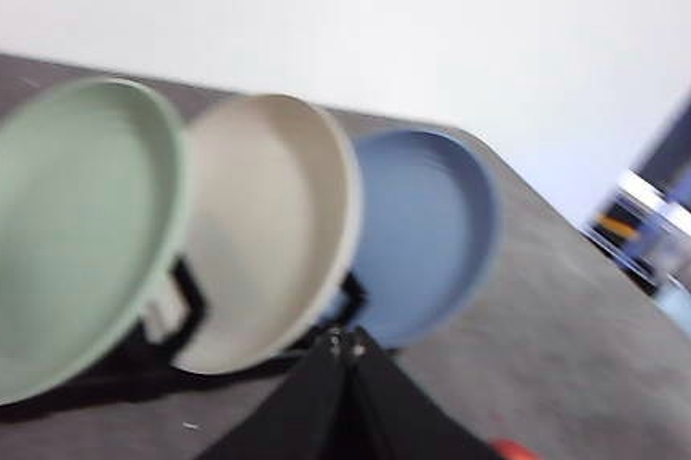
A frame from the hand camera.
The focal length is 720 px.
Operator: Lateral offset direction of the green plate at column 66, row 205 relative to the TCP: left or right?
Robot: Left for the green plate at column 66, row 205.
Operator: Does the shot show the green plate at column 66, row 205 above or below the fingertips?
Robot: In the shot, the green plate at column 66, row 205 is above the fingertips.
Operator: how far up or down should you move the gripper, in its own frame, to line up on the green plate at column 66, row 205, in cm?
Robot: It's 8.5 centimeters down.
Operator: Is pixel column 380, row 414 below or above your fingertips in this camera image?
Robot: In the camera image, pixel column 380, row 414 is below the fingertips.
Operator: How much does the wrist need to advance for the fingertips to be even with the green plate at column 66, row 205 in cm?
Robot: Close to 30.4 centimeters.
